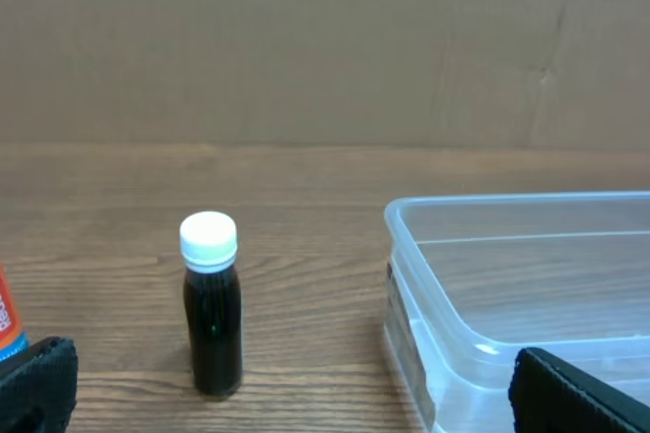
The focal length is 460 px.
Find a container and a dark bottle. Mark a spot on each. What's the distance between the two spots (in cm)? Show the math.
Container: at (591, 276), depth ≈ 35.6 cm
Dark bottle: at (212, 292), depth ≈ 23.9 cm
Offset in the image plane ≈ 27.8 cm
Depth offset = 35.6 − 23.9 = 11.7 cm
Distance = √(offset in the image plane² + depth offset²) = √(27.8² + 11.7²) = 30.2 cm
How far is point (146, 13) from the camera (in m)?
0.535
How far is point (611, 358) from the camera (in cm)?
20.2
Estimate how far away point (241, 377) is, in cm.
28.5
